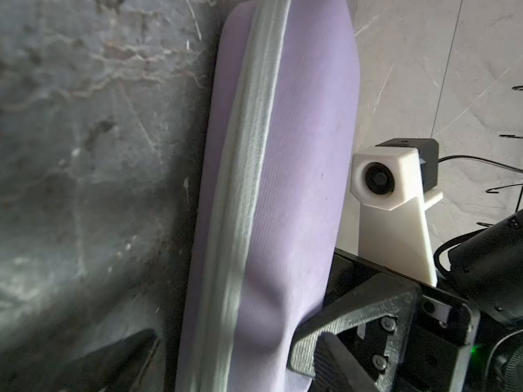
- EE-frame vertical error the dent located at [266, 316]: 2cm up
